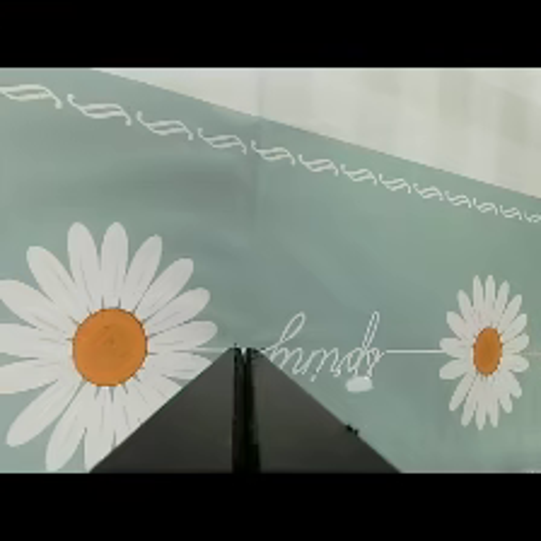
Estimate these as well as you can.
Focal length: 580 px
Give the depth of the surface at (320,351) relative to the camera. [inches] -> The camera is 14.1 in from the surface at (320,351).
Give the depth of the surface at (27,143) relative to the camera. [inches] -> The camera is 10.2 in from the surface at (27,143).
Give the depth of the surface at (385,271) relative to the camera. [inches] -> The camera is 15.4 in from the surface at (385,271).
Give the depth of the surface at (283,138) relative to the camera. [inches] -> The camera is 13.4 in from the surface at (283,138).
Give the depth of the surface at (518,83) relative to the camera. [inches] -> The camera is 19.0 in from the surface at (518,83).
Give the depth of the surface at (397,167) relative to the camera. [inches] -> The camera is 15.7 in from the surface at (397,167).
